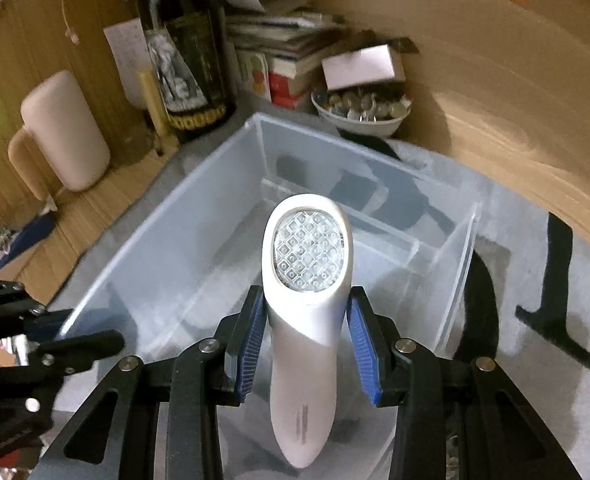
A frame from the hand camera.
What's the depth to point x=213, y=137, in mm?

Point x=213, y=137 sits about 250 millimetres away.

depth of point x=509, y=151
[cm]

Depth: 23.8 centimetres.

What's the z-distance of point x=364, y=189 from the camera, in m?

Roughly 0.177 metres from the viewpoint.

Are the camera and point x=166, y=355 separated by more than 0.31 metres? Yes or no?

no

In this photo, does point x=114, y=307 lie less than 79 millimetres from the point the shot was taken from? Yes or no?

no

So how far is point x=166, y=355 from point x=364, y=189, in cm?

~18.1 centimetres

